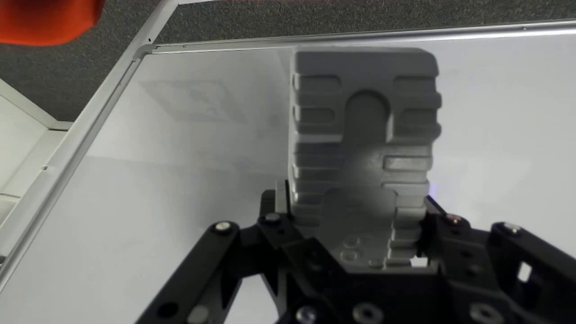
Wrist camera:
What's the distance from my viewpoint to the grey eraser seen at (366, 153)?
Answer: 12.6 centimetres from the camera.
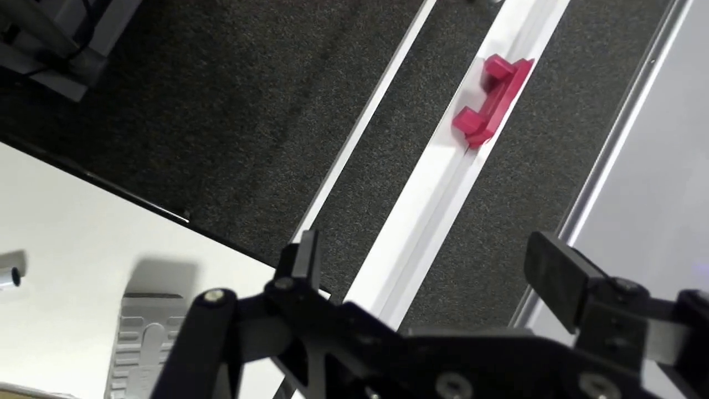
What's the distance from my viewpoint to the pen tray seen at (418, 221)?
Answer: 56.0 centimetres from the camera.
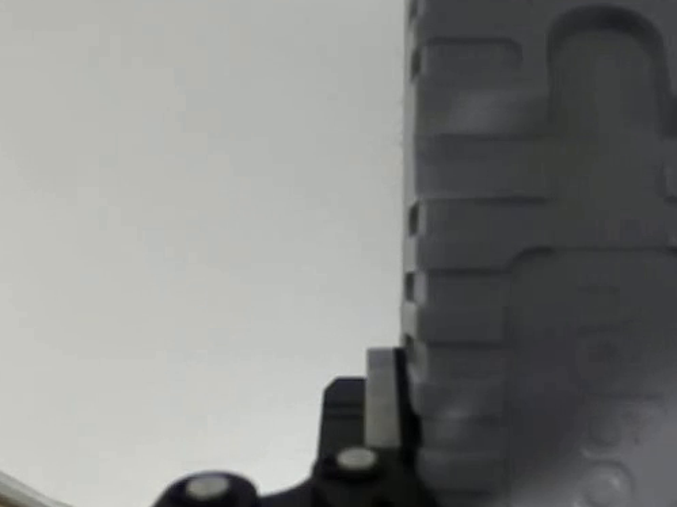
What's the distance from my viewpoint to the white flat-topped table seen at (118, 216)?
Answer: 21.7 centimetres from the camera.
